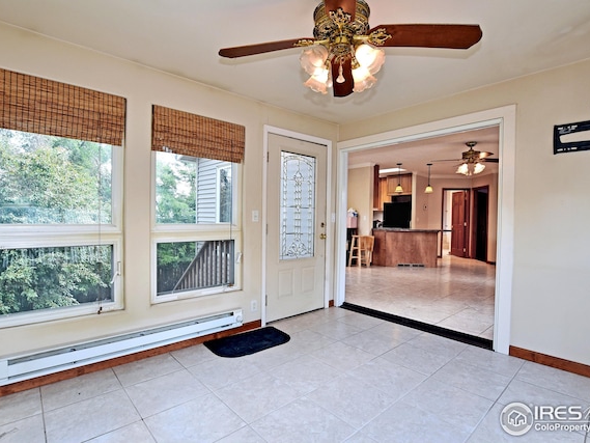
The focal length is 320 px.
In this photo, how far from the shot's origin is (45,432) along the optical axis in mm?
1746

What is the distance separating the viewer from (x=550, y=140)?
2593mm

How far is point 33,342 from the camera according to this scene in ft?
7.26

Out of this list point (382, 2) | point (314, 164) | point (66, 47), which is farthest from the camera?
point (314, 164)

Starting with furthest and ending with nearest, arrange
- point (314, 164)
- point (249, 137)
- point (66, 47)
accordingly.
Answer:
1. point (314, 164)
2. point (249, 137)
3. point (66, 47)

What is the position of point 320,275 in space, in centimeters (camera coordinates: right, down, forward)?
(34, 71, 413)

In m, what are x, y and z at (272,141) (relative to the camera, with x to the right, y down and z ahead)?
(-0.26, -0.89, 3.53)

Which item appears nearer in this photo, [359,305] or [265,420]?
[265,420]

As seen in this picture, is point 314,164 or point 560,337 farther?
point 314,164

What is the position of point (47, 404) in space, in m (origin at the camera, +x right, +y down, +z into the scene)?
(-1.57, 1.16, 2.01)

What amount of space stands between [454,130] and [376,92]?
0.87 meters

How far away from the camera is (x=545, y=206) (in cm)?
262

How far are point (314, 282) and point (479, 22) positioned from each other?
305cm

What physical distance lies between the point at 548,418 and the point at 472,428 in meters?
0.54

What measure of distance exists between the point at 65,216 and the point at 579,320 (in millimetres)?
4025

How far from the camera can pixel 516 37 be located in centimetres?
214

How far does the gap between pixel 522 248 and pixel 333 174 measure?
7.33 ft

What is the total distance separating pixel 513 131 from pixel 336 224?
2.20 metres

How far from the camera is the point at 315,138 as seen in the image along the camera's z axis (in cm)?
394

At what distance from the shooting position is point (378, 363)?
8.58ft

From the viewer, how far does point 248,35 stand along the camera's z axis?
7.21 ft

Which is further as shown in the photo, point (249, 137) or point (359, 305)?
point (359, 305)

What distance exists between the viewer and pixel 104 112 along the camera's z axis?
2453mm
